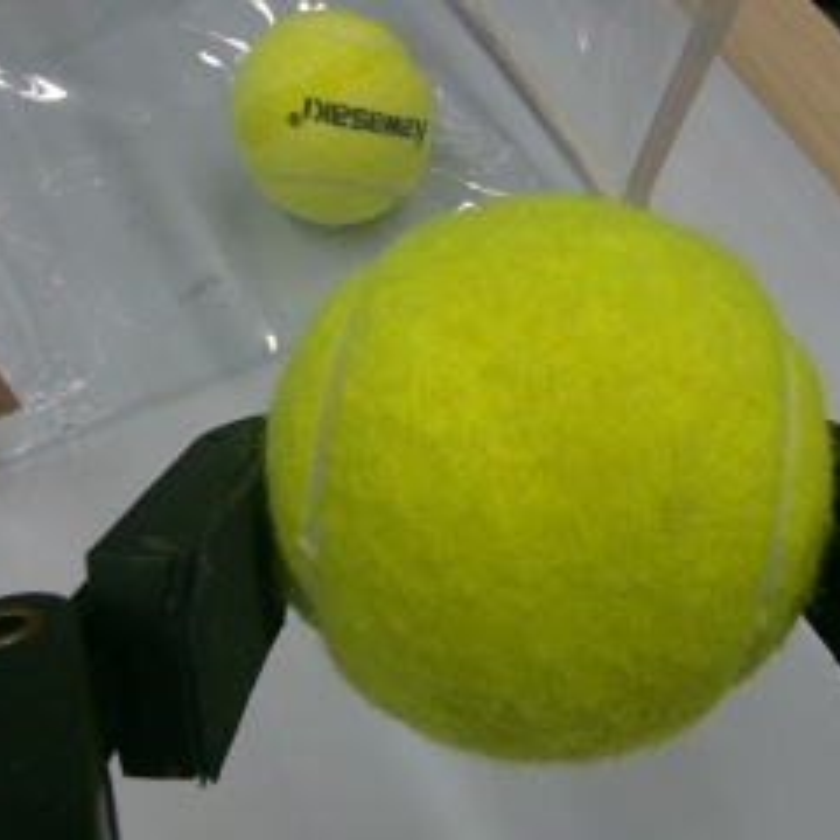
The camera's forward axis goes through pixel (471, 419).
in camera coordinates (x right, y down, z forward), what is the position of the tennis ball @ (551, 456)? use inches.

(0.3, 0.1, 2.6)

